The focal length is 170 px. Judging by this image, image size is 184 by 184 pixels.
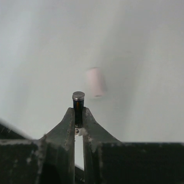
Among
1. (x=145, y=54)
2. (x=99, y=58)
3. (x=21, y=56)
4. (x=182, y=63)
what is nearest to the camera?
(x=182, y=63)

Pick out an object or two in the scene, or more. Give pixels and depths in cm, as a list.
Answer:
- shiny metal end cap [78, 95]: 13.5 cm

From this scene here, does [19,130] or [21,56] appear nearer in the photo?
[19,130]

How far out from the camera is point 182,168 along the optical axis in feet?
0.105

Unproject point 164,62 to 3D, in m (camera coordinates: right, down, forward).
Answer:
(0.125, -0.050, 0.298)

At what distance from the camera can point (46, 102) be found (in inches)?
14.48

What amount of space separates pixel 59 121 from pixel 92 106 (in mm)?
80

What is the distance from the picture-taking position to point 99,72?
335 mm

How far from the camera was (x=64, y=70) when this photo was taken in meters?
0.364

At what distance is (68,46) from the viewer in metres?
0.369

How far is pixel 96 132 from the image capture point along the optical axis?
0.089 meters

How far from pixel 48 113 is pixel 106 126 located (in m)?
0.134

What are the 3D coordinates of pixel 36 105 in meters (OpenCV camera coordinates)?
(-0.129, 0.030, 0.377)

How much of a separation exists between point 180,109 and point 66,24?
29.0 cm

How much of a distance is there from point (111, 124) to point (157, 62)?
13.9cm

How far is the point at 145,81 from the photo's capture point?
0.304 metres

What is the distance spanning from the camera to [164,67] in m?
0.297

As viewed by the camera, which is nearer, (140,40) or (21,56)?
(140,40)
